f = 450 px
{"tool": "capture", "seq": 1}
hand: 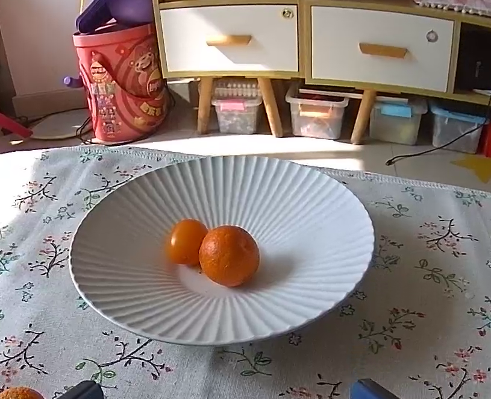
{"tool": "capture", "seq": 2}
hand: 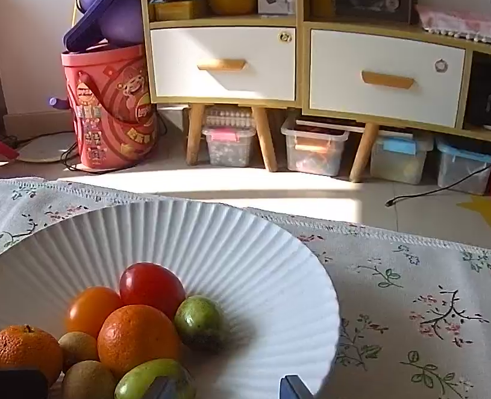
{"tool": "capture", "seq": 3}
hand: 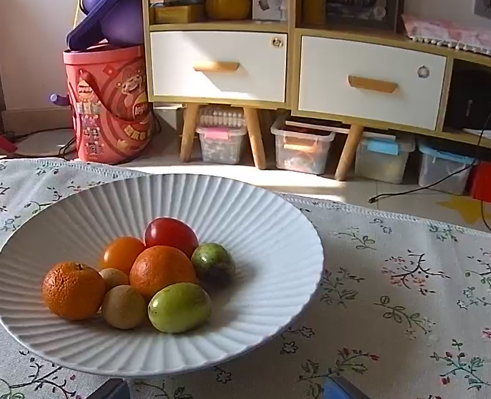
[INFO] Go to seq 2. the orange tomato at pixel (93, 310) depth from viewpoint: 21.9 cm
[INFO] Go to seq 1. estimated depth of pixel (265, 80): 118.3 cm
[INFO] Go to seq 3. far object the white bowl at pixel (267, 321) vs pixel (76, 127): Pixel (76, 127)
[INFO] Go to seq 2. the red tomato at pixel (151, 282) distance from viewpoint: 22.6 cm
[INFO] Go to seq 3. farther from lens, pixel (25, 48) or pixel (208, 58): Pixel (25, 48)
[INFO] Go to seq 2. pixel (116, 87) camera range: 114.8 cm
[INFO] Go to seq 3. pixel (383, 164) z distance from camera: 118.4 cm
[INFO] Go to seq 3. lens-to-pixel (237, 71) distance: 110.8 cm
